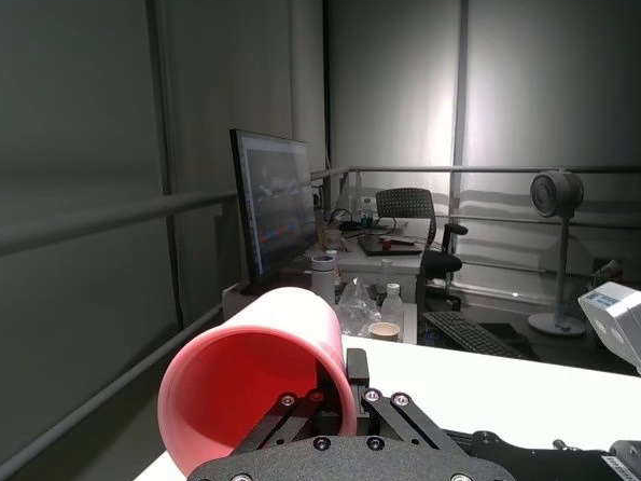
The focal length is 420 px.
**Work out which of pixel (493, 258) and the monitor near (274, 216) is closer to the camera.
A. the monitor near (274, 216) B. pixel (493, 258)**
A.

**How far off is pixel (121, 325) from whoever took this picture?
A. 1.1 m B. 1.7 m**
A.

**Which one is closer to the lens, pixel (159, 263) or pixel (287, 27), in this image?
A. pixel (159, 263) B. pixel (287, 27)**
A.

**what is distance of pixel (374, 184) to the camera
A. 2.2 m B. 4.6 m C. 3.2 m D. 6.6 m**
C.

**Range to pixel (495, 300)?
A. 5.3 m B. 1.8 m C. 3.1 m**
C.

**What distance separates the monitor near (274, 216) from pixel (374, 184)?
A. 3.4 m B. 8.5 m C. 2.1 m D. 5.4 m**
C.

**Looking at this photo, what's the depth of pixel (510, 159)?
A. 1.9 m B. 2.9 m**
B.

